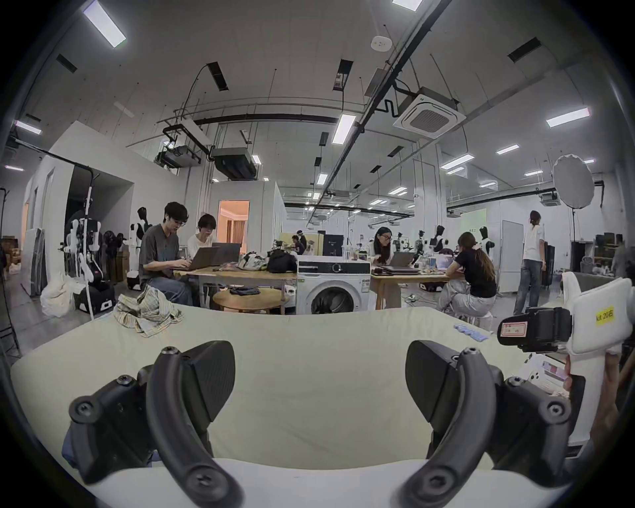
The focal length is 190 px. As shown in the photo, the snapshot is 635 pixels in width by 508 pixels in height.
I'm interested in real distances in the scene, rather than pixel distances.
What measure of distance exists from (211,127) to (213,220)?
5094mm

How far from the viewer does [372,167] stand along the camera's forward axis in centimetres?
833.7

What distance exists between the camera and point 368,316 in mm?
1039

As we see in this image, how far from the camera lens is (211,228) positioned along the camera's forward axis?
1.886 meters

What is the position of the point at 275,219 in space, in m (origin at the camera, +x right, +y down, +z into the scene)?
(-1.551, -1.285, 6.749)

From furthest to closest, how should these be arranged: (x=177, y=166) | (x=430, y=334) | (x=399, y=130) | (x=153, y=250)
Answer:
(x=399, y=130)
(x=177, y=166)
(x=153, y=250)
(x=430, y=334)

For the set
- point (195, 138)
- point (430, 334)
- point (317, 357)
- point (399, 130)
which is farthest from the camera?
point (399, 130)

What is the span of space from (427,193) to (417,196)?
470mm

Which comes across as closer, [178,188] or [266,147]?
[178,188]

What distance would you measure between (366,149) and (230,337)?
8373mm

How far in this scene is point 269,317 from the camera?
98.3cm

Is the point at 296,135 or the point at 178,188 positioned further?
the point at 296,135

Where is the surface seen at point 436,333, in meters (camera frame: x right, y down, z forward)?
(0.576, 0.382, 0.749)

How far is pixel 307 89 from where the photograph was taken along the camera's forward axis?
379.9cm

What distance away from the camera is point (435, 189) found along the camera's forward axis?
18.927 feet

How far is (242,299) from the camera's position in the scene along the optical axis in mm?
1691

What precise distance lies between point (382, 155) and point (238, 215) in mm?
6562

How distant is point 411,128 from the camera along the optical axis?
275.2cm

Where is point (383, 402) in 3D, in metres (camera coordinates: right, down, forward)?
(0.169, 0.382, 0.372)

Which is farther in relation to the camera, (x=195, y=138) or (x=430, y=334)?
(x=195, y=138)

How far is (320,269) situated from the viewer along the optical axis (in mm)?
1413

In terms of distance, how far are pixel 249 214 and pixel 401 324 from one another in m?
6.009

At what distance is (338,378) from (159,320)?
768 mm
